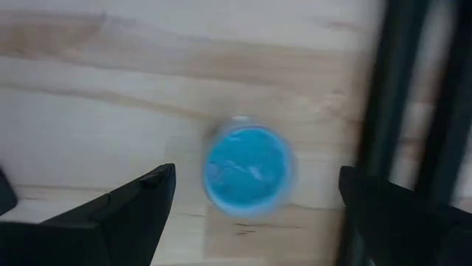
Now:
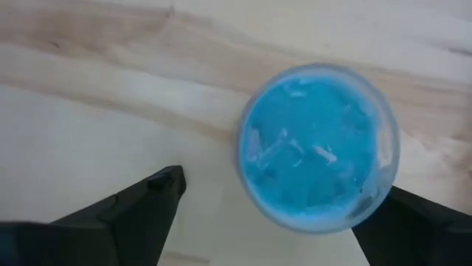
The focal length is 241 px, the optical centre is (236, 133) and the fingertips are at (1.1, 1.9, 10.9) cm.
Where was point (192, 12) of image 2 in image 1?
[120, 15]
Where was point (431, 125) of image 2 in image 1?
[316, 87]
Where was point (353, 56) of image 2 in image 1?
[255, 39]
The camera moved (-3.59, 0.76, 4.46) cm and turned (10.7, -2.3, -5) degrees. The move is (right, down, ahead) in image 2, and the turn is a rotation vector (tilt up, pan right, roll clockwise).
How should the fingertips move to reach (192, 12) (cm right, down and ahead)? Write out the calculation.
Same point in image 1: (120, 15)
Lens distortion: small
Corrected for the turn = (120, 15) rotated by (-10.7, 2.3, 5) degrees = (147, 60)
Parallax in y = 60 - 12 = 48 px
Pixels from centre = 60 - 133 = -73 px
Depth = (focal length * move down - pixels from centre * move ahead) / parallax = (241 * 0.76 - (-73) * 4.46) / 48 = (183.16 - (-325.58)) / 48 = 508.74 / 48 = 10.6 cm
Right of the camera = (x - centre x) * depth / focal length = (192 - 236) * 10.6 / 241 = -1.9 cm
Down from the camera = (y - centre y) * depth / focal length = (12 - 133) * 10.6 / 241 = -5.3 cm
Offset = (right, down, depth) - fingertips = (-1.9, -5.3, 10.6) - (1.1, 1.9, 10.9) = (-3.0, -7.2, -0.3) cm
Would the fingertips close on that exact spot? no
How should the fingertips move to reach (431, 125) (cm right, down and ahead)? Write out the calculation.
Same point in image 1: (316, 87)
Lens distortion: small
Corrected for the turn = (316, 87) rotated by (-10.7, 2.3, 5) degrees = (327, 140)
Parallax in x = 327 - 431 = -104 px
Pixels from centre = 327 - 236 = 91 px
Depth = (focal length * move right - pixels from centre * move ahead) / parallax = (241 * (-3.59) - 91 * 4.46) / (-104) = (-865.19 - 405.86) / (-104) = -1271.05 / (-104) = 12.2 cm
Right of the camera = (x - centre x) * depth / focal length = (431 - 236) * 12.2 / 241 = 9.9 cm
Down from the camera = (y - centre y) * depth / focal length = (125 - 133) * 12.2 / 241 = -0.4 cm
Offset = (right, down, depth) - fingertips = (9.9, -0.4, 12.2) - (1.1, 1.9, 10.9) = (8.8, -2.3, 1.3) cm
Would the fingertips close on that exact spot? no
